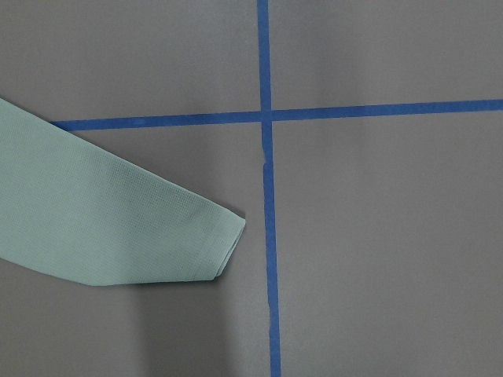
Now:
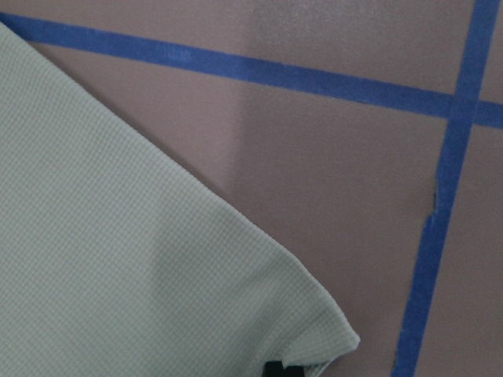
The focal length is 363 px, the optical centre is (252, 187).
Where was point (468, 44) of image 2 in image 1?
[261, 87]
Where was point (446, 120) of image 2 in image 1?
[260, 122]
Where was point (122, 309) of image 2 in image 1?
[142, 237]
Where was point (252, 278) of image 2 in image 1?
[194, 209]
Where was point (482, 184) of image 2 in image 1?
[282, 145]
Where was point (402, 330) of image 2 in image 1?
[265, 217]
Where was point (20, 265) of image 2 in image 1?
[92, 231]
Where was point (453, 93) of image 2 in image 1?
[260, 110]
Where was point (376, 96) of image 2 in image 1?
[228, 119]
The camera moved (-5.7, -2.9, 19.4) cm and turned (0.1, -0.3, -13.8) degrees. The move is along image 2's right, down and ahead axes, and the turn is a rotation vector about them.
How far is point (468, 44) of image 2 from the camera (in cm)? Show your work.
Same point in image 1: (261, 87)
Lens distortion: small
Corrected for the turn = (261, 87) rotated by (-0.1, 0.3, 13.8) degrees = (286, 93)
Parallax in x = 286 - 468 = -182 px
Pixels from centre = 286 - 252 = 34 px
Depth = (focal length * move right - pixels from centre * move ahead) / parallax = (363 * (-5.7) - 34 * 19.4) / (-182) = (-2069.1 - 659.6) / (-182) = -2728.7 / (-182) = 15.0 cm
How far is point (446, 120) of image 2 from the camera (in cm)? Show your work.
Same point in image 1: (260, 122)
Lens distortion: small
Corrected for the turn = (260, 122) rotated by (-0.1, 0.3, 13.8) degrees = (277, 127)
Parallax in x = 277 - 446 = -169 px
Pixels from centre = 277 - 252 = 25 px
Depth = (focal length * move right - pixels from centre * move ahead) / parallax = (363 * (-5.7) - 25 * 19.4) / (-169) = (-2069.1 - 485) / (-169) = -2554.1 / (-169) = 15.1 cm
